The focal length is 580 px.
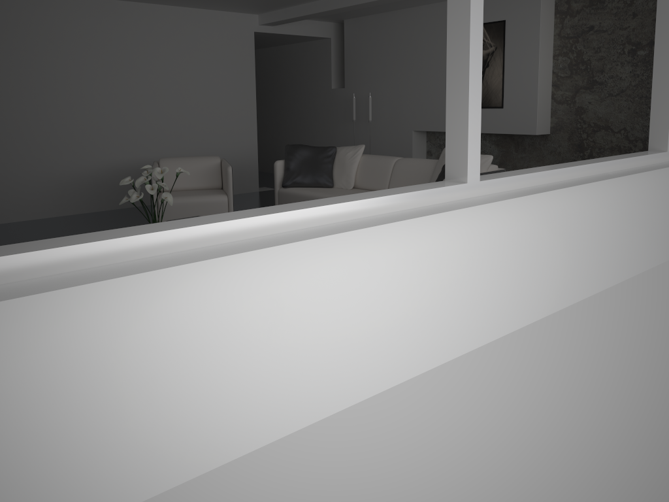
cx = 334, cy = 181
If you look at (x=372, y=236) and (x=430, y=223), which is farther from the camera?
(x=430, y=223)

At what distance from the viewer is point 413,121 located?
780 centimetres

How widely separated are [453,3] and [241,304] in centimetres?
137

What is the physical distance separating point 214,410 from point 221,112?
246 inches

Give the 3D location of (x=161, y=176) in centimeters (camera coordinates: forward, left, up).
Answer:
(420, 127, 4)

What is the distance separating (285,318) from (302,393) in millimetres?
326

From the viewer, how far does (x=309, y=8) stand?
7.19 m

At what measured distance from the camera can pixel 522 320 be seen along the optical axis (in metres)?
3.19

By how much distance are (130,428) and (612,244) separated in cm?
323

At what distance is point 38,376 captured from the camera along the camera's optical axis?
159 centimetres

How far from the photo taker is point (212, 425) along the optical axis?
1.96 meters

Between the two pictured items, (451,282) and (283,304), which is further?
(451,282)

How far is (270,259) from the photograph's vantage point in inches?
80.9

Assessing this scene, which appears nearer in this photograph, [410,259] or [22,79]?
[410,259]

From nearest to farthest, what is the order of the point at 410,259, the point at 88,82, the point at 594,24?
the point at 410,259 → the point at 594,24 → the point at 88,82

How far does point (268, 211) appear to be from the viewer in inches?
66.9

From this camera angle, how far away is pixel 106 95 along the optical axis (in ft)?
22.5

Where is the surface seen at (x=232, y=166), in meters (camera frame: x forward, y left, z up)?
(8.04, 1.42, 0.22)

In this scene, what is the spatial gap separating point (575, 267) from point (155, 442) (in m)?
2.68

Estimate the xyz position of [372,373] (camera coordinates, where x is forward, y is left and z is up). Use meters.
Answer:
(2.45, -0.16, -0.82)

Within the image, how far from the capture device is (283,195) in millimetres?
6005

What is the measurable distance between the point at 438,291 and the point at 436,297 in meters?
0.03

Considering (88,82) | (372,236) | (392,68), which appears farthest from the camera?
(392,68)
